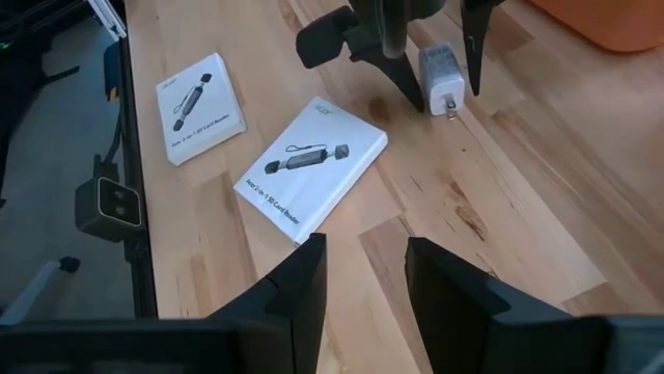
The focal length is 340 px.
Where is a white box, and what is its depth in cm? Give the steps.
Position in the image: (322, 154)
Edges: (266, 216), (354, 116)
Size in the image = √((354 − 266)² + (216 − 116)²) = 133 px
Physical size ≈ 11.5 cm
Depth = focal length × physical size / size in the image = 340 × 11.5 / 133 = 29.4 cm
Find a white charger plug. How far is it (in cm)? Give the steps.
Position in the image: (443, 81)
Edges: (435, 46), (450, 117)
Size in the image = √((450 − 435)² + (117 − 46)²) = 73 px
Physical size ≈ 5.9 cm
Depth = focal length × physical size / size in the image = 340 × 5.9 / 73 = 27.5 cm
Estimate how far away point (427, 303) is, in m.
0.08
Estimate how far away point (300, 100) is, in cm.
34.4
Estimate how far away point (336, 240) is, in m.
0.27
